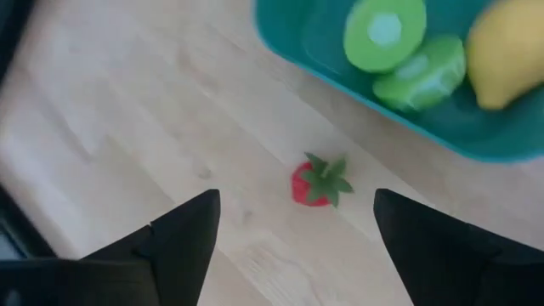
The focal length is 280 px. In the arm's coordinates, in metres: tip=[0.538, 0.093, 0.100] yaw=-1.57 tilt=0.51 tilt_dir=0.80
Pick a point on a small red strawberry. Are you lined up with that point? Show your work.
Small red strawberry: at (318, 182)
Going straight down, the gripper lands at: (331, 186)
Gap right in the picture ≈ -0.007 m
Gap up in the picture ≈ 0.003 m
Picture right, in the arm's axes = (cos(yaw), sin(yaw)) = (cos(-1.57), sin(-1.57)) = (0.001, -1.000)
Picture up, in the arm's axes = (-sin(yaw), cos(yaw)) = (1.000, 0.001)
Move = gap right × picture right + gap up × picture up = -0.007 × (0.001, -1.000) + 0.003 × (1.000, 0.001) = (0.003, 0.007) m
New position = tip + move = (0.538, 0.093) + (0.003, 0.007) = (0.541, 0.100) m
Distance to move = √(0.003² + 0.007²) = 0.008 m
Lined up (within 0.02 m)? 0.008 < 0.02, so yes
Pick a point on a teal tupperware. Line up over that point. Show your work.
Teal tupperware: at (497, 136)
Going straight down, the gripper lands at: (331, 186)
Gap right in the picture ≈ 0.090 m
Gap up in the picture ≈ 0.030 m
Picture right, in the arm's axes = (cos(yaw), sin(yaw)) = (cos(-1.57), sin(-1.57)) = (0.001, -1.000)
Picture up, in the arm's axes = (-sin(yaw), cos(yaw)) = (1.000, 0.001)
Move = gap right × picture right + gap up × picture up = 0.090 × (0.001, -1.000) + 0.030 × (1.000, 0.001) = (0.030, -0.090) m
New position = tip + move = (0.538, 0.093) + (0.030, -0.090) = (0.568, 0.003) m
Distance to move = √(0.030² + (-0.090)²) = 0.095 m
Lined up before the move (within 0.02 m)? 0.095 ≥ 0.02, so no
